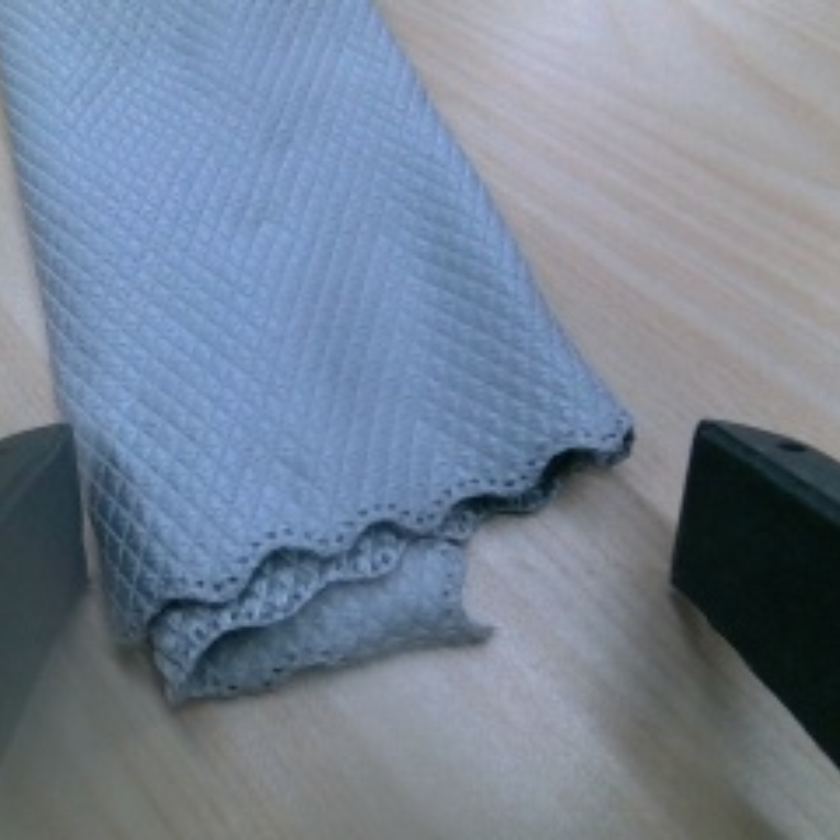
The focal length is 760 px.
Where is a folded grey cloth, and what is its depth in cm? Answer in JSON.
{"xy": [271, 295], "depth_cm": 11.3}
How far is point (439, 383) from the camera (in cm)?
10.8
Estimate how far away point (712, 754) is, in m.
0.09
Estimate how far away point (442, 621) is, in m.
0.09
